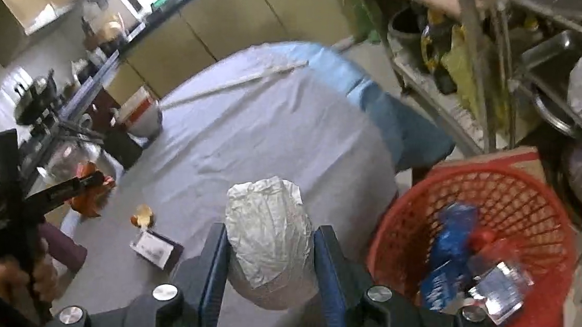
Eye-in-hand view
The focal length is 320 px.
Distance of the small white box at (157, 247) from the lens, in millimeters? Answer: 451 millimeters
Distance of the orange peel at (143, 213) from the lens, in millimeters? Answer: 535 millimeters
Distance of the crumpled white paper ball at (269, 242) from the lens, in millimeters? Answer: 110 millimeters
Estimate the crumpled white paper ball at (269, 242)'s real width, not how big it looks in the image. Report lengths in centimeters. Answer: 3.0 centimeters
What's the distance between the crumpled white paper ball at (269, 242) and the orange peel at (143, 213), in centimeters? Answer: 48.7 centimeters
